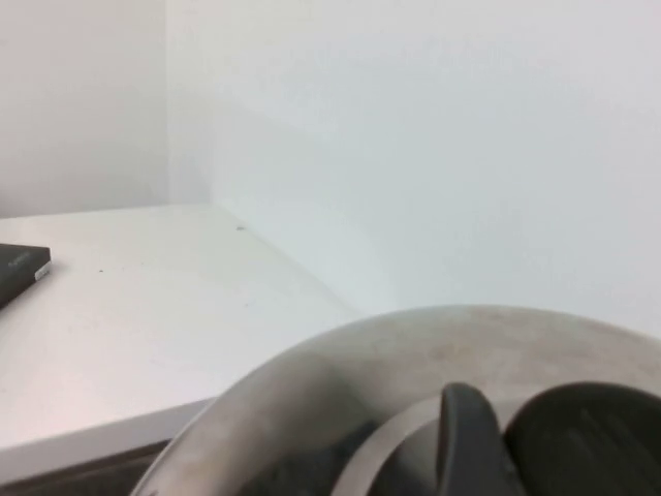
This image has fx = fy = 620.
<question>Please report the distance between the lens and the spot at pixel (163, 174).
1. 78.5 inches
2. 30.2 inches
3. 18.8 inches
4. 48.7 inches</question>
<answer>4.</answer>
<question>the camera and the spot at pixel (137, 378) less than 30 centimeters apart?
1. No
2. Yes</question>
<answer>1.</answer>
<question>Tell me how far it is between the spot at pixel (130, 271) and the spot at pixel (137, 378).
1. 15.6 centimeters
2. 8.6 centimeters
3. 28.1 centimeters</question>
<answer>3.</answer>
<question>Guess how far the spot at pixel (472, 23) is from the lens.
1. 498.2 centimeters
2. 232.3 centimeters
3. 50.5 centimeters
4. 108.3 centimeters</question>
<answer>3.</answer>
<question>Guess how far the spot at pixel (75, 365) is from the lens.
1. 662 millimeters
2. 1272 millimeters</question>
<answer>1.</answer>
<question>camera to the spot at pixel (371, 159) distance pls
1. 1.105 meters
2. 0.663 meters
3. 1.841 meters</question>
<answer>2.</answer>
